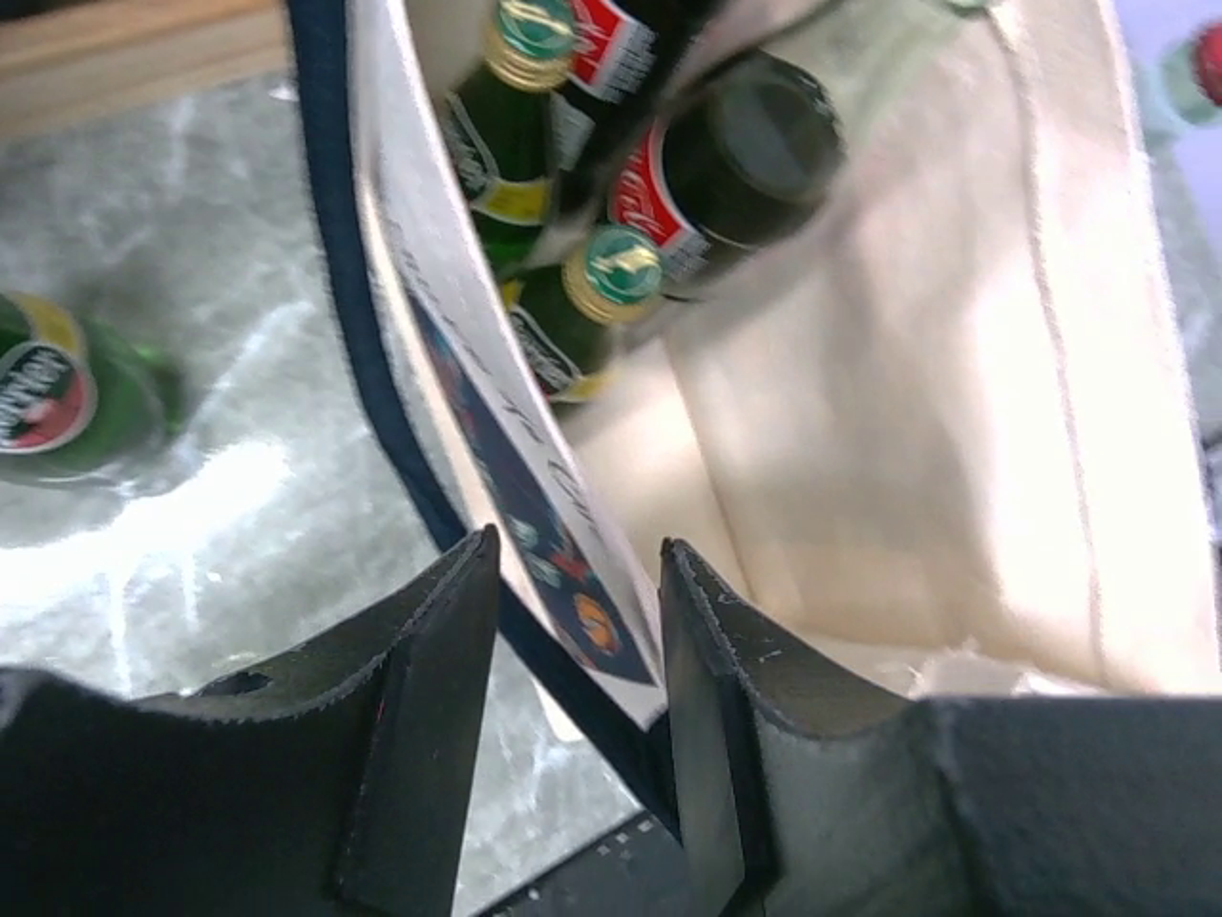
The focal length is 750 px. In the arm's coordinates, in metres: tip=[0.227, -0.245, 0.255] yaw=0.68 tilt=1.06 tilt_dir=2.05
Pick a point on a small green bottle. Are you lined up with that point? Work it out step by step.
Small green bottle: pixel (608, 272)
Where the gripper would land if lowered vertically: (438, 560)
Offset right in the image ≈ 0.022 m
Offset up in the image ≈ 0.081 m
Image right, in the arm's axes = (cos(yaw), sin(yaw)) = (cos(0.68), sin(0.68)) = (0.778, 0.629)
Image up, in the arm's axes = (-sin(yaw), cos(yaw)) = (-0.629, 0.778)
Move = offset right × image right + offset up × image up = 0.022 × (0.778, 0.629) + 0.081 × (-0.629, 0.778) = (-0.034, 0.077) m
Goal = tip + move = (0.227, -0.245) + (-0.034, 0.077) = (0.193, -0.168) m
Length of the move = √((-0.034)² + 0.077²) = 0.084 m
Lined up (within 0.02 m)? 0.084 ≥ 0.02, so no
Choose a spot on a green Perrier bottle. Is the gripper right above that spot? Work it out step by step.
Green Perrier bottle: pixel (83, 405)
Where the gripper would land if lowered vertically: (438, 560)
Offset right in the image ≈ -0.131 m
Offset up in the image ≈ 0.048 m
Image right, in the arm's axes = (cos(yaw), sin(yaw)) = (cos(0.68), sin(0.68)) = (0.778, 0.629)
Image up, in the arm's axes = (-sin(yaw), cos(yaw)) = (-0.629, 0.778)
Move = offset right × image right + offset up × image up = -0.131 × (0.778, 0.629) + 0.048 × (-0.629, 0.778) = (-0.132, -0.045) m
Goal = tip + move = (0.227, -0.245) + (-0.132, -0.045) = (0.095, -0.290) m
Length of the move = √((-0.132)² + (-0.045)²) = 0.139 m
Lined up (within 0.02 m)? 0.139 ≥ 0.02, so no
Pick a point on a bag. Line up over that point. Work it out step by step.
Bag: pixel (919, 430)
Where the gripper would land if lowered vertically: (438, 560)
Offset right in the image ≈ 0.147 m
Offset up in the image ≈ 0.047 m
Image right, in the arm's axes = (cos(yaw), sin(yaw)) = (cos(0.68), sin(0.68)) = (0.778, 0.629)
Image up, in the arm's axes = (-sin(yaw), cos(yaw)) = (-0.629, 0.778)
Move = offset right × image right + offset up × image up = 0.147 × (0.778, 0.629) + 0.047 × (-0.629, 0.778) = (0.085, 0.129) m
Goal = tip + move = (0.227, -0.245) + (0.085, 0.129) = (0.312, -0.116) m
Length of the move = √(0.085² + 0.129²) = 0.154 m
Lined up before moving (within 0.02 m)? 0.154 ≥ 0.02, so no
